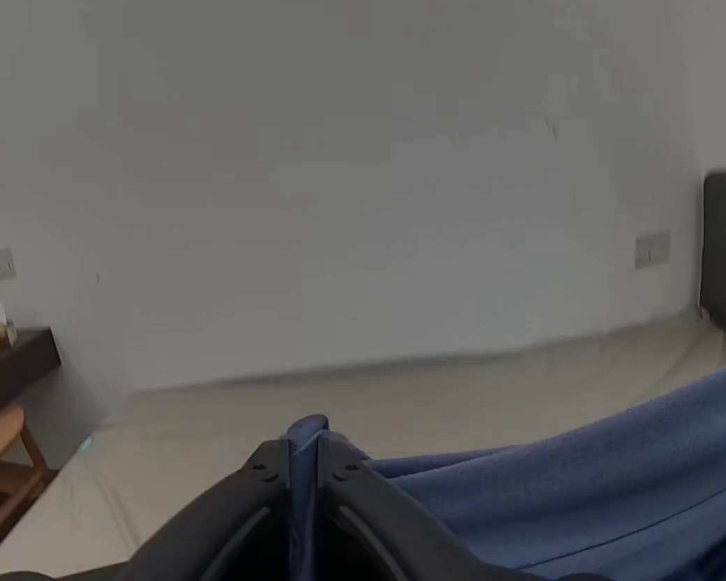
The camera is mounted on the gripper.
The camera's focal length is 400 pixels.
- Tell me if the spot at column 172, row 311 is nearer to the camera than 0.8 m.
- no
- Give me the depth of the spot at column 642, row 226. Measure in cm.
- around 110.2 cm
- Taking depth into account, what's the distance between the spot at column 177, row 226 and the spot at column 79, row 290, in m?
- around 0.411 m
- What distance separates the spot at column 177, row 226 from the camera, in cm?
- around 99.8 cm
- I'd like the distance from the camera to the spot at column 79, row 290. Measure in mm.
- around 1020 mm
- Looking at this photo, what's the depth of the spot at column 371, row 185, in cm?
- around 101.3 cm
